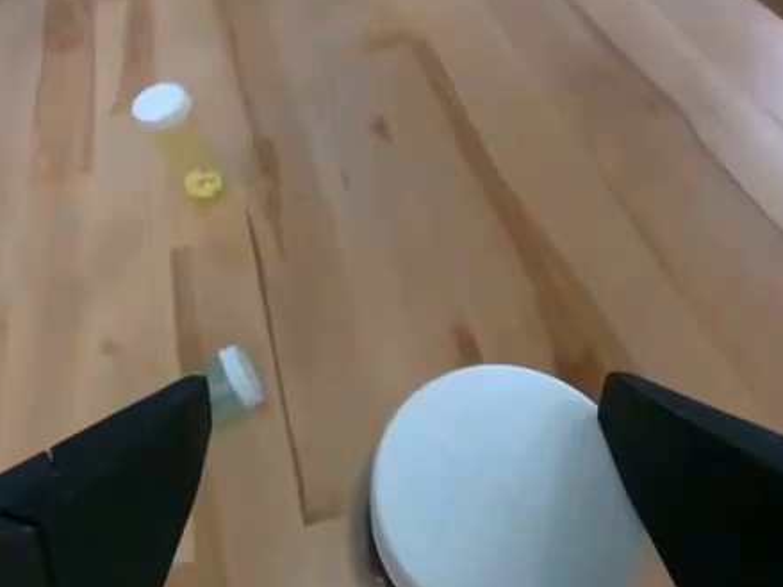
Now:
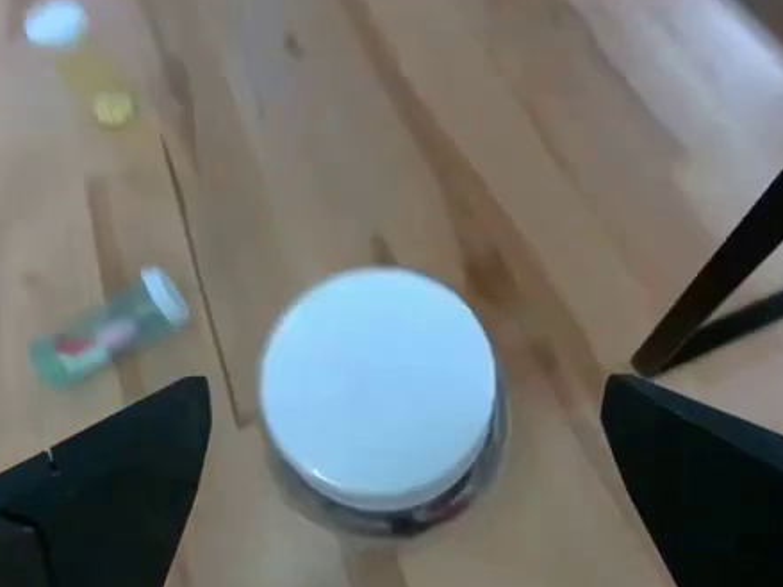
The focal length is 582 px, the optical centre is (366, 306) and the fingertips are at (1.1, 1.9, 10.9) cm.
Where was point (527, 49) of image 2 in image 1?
[621, 137]
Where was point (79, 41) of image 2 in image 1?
[181, 121]
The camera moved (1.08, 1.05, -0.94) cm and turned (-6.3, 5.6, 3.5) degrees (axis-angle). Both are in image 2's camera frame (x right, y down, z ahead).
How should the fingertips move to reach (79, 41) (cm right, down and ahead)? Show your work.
Match in image 1: (181, 121)
Lens distortion: small, but the point shifts too little to triangulate reliably
Estimated depth ≈ 25.8 cm
Right of the camera ≈ -12.9 cm
Down from the camera ≈ -11.9 cm
From the fingertips = (right, down, depth) − fingertips = (-12.9, -11.9, 25.8) − (1.1, 1.9, 10.9) = (-14.0, -13.8, 14.9) cm
Between the fingers? no
